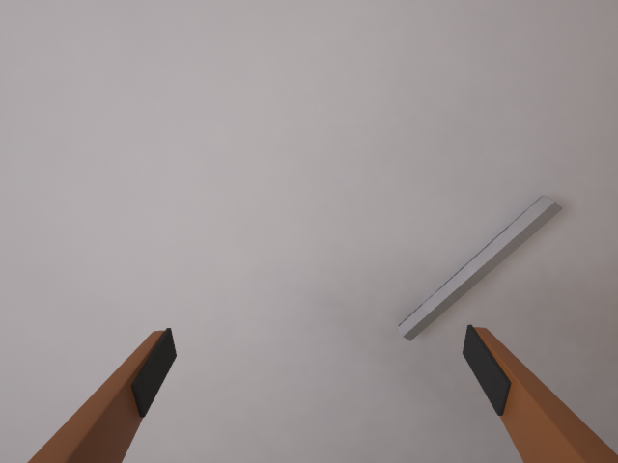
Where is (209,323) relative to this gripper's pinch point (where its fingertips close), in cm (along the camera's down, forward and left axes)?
(1.4, 6.5, 4.5)

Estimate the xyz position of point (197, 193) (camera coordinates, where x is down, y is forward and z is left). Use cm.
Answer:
(-1.4, 12.3, 4.0)

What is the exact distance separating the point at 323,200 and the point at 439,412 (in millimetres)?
122

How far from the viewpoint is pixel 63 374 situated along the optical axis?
0.517ft

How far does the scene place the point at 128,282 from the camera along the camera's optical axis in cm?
13.8

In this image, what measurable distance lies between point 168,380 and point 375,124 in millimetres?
144

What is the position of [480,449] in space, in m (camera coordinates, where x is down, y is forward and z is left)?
(0.112, 0.175, -0.088)

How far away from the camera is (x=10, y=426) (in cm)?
17.1

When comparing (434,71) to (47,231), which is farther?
(47,231)

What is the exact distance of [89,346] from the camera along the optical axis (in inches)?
5.94

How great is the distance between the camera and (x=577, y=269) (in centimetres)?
13.4

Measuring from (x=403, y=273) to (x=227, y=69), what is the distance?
9.7cm

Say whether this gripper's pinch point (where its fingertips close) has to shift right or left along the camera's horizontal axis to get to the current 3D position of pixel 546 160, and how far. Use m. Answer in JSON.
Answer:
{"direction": "right", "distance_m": 0.080}

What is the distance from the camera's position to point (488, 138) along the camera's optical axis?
0.377 feet

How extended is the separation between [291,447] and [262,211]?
12.9 centimetres

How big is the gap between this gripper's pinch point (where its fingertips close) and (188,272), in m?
0.075

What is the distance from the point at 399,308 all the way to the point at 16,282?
0.515ft

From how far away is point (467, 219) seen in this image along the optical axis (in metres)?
0.126

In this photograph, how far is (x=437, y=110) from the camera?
112 millimetres

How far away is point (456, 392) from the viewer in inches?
6.29

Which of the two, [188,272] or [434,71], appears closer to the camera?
[434,71]

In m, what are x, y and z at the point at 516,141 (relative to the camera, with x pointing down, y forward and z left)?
(-0.031, 0.115, -0.070)

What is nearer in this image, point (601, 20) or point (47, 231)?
point (601, 20)

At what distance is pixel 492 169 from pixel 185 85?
107mm
